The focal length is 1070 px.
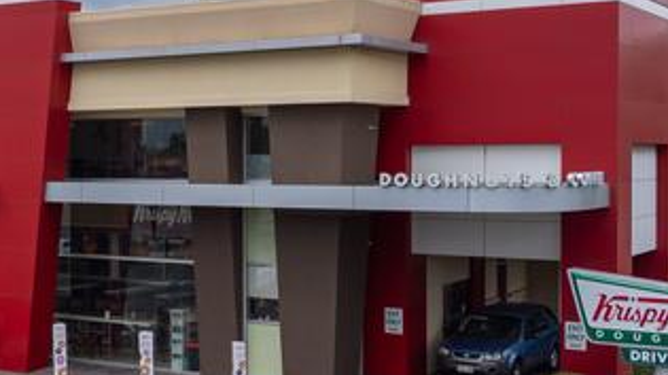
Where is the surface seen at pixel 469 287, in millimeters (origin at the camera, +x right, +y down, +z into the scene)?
(3471, 2557, 28051)

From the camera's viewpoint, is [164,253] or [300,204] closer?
[300,204]

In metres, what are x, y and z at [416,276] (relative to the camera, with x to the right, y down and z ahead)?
(1.88, 2.04, 24.92)

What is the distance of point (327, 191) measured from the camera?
21.7 m

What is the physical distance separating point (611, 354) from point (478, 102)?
597 cm

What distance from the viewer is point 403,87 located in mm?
24044

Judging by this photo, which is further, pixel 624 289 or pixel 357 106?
pixel 357 106

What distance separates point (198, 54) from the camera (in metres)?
23.2

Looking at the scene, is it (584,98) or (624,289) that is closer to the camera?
(624,289)

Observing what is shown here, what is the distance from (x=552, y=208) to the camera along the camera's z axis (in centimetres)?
2083

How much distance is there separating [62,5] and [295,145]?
6.92 meters

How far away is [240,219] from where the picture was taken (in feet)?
79.9

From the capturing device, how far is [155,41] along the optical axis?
2411 cm

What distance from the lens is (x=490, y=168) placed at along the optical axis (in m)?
23.6

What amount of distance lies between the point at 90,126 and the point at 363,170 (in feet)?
25.0

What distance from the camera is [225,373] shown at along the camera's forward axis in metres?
24.6

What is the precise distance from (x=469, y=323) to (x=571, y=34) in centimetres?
719

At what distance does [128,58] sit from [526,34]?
888cm

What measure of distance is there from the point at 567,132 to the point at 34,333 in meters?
13.1

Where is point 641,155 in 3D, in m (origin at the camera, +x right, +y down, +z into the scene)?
(7.12, -0.76, 25.48)

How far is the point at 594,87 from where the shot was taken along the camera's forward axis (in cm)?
2257
